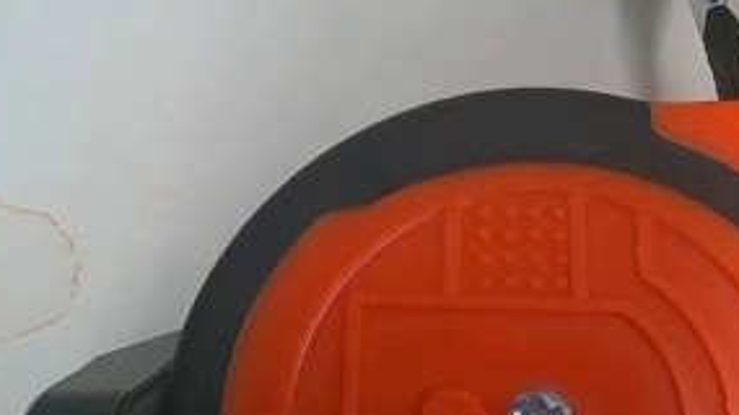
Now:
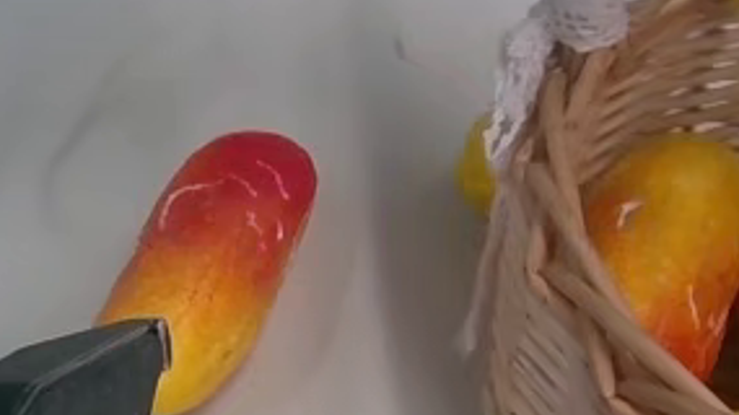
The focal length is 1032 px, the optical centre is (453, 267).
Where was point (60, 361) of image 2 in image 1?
on the gripper
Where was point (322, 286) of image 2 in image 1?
out of view
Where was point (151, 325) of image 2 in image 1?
on the gripper
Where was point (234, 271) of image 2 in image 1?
out of view
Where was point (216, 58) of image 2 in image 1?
out of view
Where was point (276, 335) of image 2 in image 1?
out of view
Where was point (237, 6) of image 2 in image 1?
out of view
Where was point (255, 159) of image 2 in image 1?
out of view
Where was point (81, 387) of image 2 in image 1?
on the gripper
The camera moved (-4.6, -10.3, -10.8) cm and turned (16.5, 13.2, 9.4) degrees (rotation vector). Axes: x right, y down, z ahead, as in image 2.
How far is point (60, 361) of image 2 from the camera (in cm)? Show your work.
In image 1: it moves with the camera, so can't triangulate
Estimated depth ≈ 8.0 cm
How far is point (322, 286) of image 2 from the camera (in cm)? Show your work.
In image 1: out of view, so can't triangulate
Estimated depth ≈ 32.5 cm
